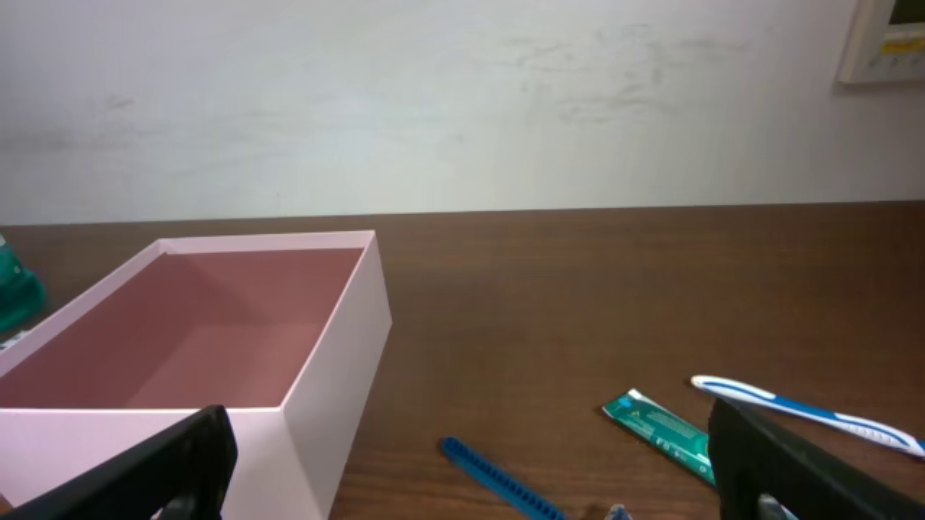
Prompt: How far left/right must the TCP travel to sit in line with the toothbrush at (882, 434), in mm?
Response: right by 249

Prompt: How far forward must the end effector still travel before its fingertips come level with the toothbrush at (882, 434), in mm? Just the number.
Response: 137

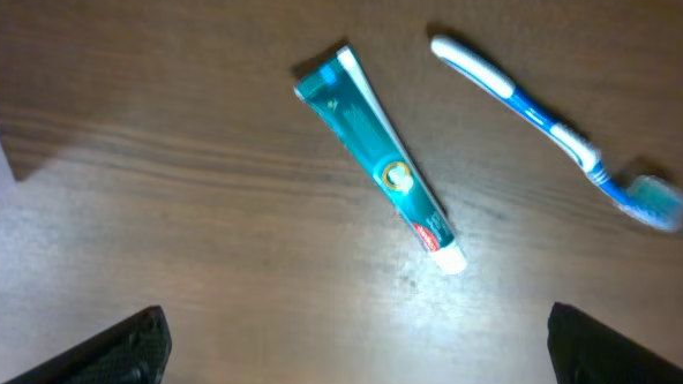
Prompt: How far left/right must the TCP travel to sit in line with the toothpaste tube, in mm?
Response: left by 9

Prompt: How far forward must the end effector still travel before its fingertips come level with the toothbrush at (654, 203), in mm? Just the number.
Response: 130

